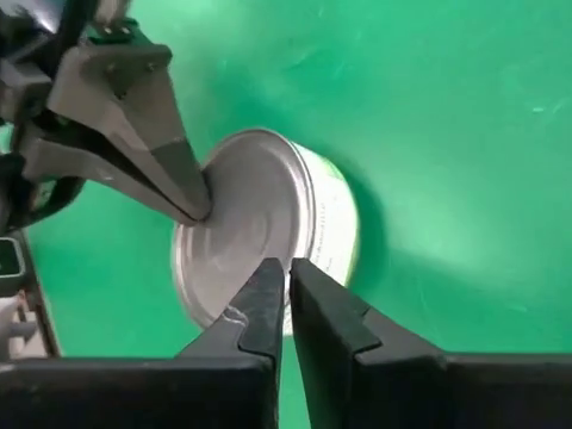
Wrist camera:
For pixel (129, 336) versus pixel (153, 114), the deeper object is pixel (129, 336).
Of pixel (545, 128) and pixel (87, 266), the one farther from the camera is pixel (87, 266).
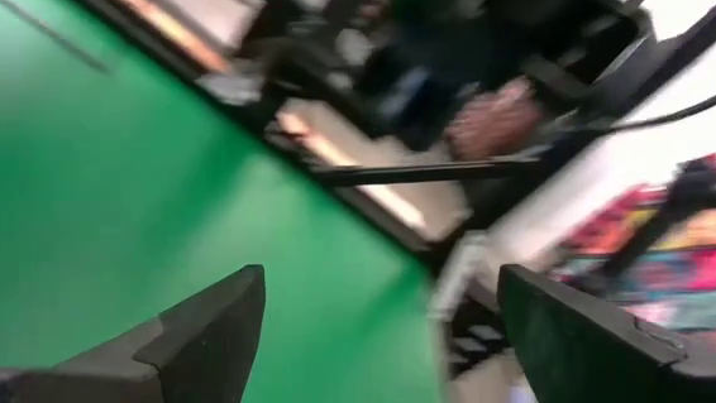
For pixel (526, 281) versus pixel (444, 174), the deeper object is pixel (444, 174).
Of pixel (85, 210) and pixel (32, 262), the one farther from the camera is pixel (85, 210).
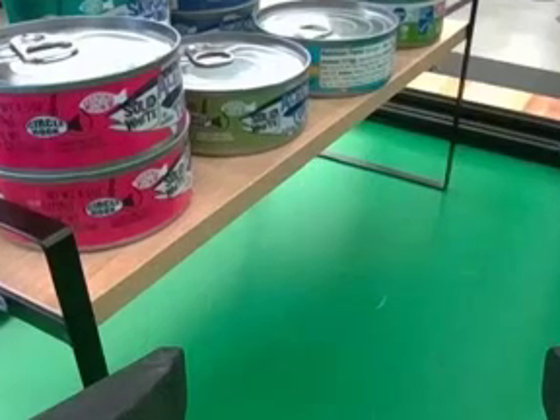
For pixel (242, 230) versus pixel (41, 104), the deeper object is pixel (242, 230).
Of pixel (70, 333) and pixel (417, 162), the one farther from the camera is pixel (417, 162).
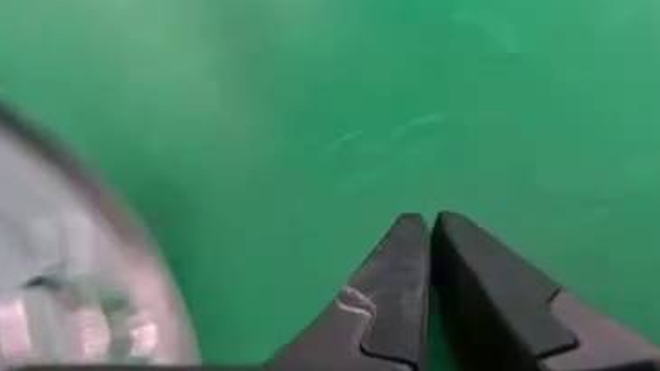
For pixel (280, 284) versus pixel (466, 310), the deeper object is pixel (280, 284).
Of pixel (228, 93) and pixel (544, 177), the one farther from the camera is pixel (228, 93).
